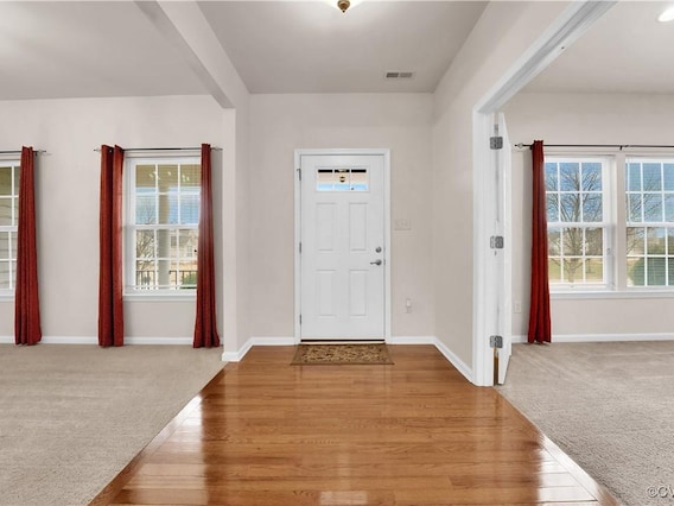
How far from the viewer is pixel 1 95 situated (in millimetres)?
3906

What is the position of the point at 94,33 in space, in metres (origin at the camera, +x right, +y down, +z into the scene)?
(-1.93, -1.74, 2.81)

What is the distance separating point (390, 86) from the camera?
3594 millimetres

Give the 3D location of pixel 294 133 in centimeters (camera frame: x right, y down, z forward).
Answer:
(-45, -129, 378)

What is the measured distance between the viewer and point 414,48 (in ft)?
9.61

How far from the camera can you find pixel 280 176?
3794 mm

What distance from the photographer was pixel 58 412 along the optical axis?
2.30 meters

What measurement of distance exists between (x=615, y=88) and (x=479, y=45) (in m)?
2.31

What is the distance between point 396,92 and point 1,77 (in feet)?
13.0

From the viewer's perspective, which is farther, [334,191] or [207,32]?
[334,191]

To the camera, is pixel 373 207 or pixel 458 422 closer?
pixel 458 422

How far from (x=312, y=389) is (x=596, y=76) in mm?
4038

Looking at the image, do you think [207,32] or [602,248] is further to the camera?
[602,248]

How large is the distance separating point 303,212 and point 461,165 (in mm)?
1688

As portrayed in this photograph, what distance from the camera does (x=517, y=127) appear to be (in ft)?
12.8

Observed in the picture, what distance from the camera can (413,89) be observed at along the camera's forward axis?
3679 mm

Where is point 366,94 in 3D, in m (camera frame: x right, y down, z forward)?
(0.31, -1.70, 3.76)

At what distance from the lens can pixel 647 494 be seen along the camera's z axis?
1459 mm

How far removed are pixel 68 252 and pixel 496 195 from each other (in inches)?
176

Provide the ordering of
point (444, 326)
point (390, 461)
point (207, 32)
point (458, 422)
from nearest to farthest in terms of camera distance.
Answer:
point (390, 461)
point (458, 422)
point (207, 32)
point (444, 326)

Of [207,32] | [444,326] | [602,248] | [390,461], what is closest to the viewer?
[390,461]

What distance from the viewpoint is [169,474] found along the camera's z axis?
1.63m

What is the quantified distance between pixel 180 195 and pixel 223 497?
11.0ft
